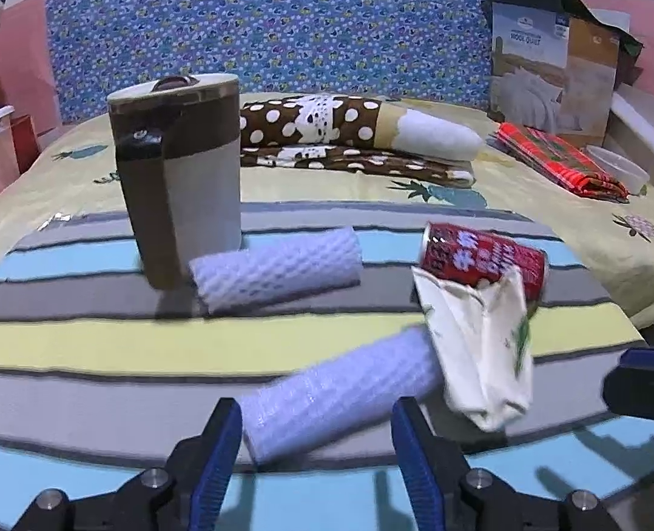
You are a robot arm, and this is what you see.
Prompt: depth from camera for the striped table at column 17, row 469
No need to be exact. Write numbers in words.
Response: one hundred eighteen millimetres

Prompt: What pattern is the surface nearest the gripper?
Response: It has wide stripes in grey, light blue and yellow with dark lines between them.

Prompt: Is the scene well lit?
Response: Yes, the scene is brightly lit and most objects are easy to see.

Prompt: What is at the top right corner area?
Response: It is a printed cardboard box.

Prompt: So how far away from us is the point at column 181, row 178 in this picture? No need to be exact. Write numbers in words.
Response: two hundred millimetres

